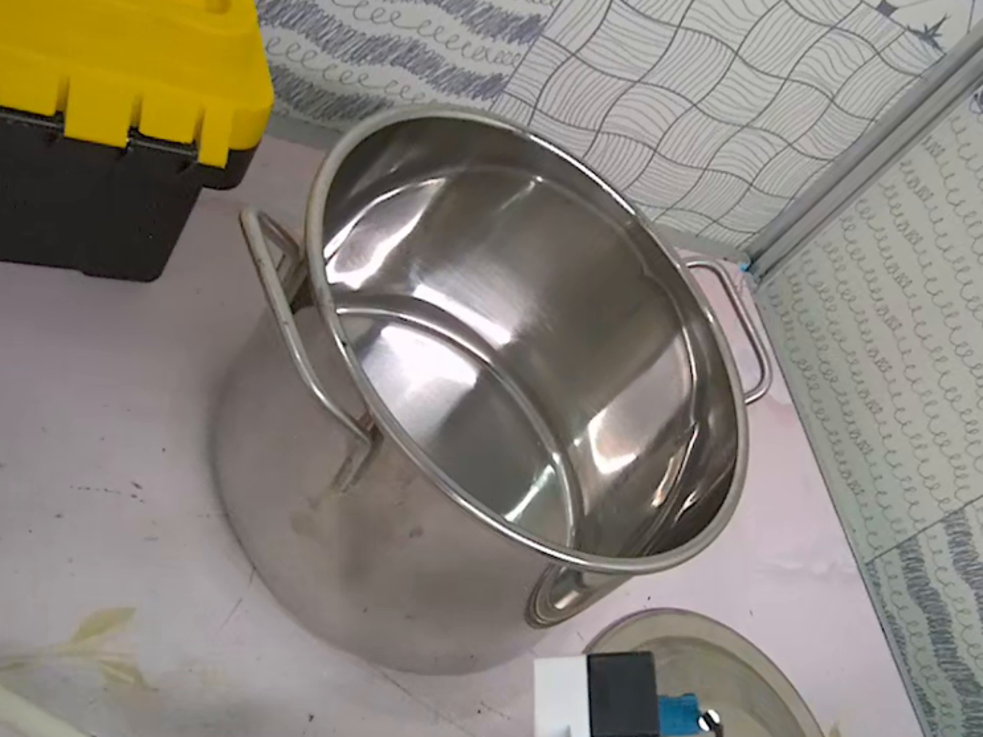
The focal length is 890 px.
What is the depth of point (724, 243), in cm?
99.4
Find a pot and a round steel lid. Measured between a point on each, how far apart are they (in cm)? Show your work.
Pot: at (482, 440), depth: about 61.8 cm
Round steel lid: at (712, 667), depth: about 63.7 cm
Difference in the image plane: about 22.1 cm
Depth difference = 63.7 - 61.8 = 1.9 cm
Total distance = sqrt(difference in the image plane^2 + depth difference^2) = sqrt(22.1^2 + 1.9^2) = 22.2 cm
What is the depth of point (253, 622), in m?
0.467
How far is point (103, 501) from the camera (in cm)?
44.8
